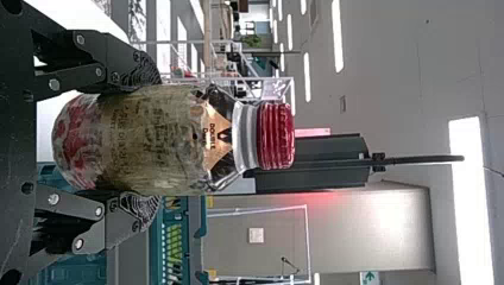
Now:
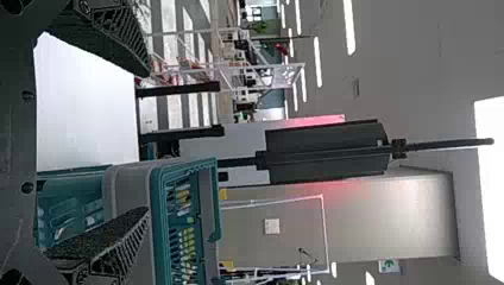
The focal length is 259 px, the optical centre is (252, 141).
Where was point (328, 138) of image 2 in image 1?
[313, 149]
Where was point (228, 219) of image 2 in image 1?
[214, 227]
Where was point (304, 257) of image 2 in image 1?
[287, 266]
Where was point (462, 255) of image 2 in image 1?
[438, 269]
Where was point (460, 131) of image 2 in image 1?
[435, 148]
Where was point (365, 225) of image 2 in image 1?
[347, 236]
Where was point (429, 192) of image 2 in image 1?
[408, 206]
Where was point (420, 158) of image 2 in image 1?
[398, 172]
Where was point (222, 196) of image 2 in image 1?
[209, 203]
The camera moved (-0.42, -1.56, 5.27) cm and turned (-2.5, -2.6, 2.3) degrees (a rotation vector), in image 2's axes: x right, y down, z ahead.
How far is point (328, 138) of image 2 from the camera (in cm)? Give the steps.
In image 1: (313, 149)
Lens distortion: small
Without the rotation = (313, 149) rotated by (2.5, 2.6, -2.3) degrees = (326, 135)
Disparity in y = 135 - 138 = -3 px, too small to triangulate
Depth ≈ 152.0 cm
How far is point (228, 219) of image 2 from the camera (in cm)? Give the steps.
In image 1: (214, 227)
Lens distortion: small
Without the rotation = (214, 227) rotated by (2.5, 2.6, -2.3) degrees = (230, 215)
Disparity in y = 215 - 219 = -4 px, too small to triangulate
Depth ≈ 226.7 cm
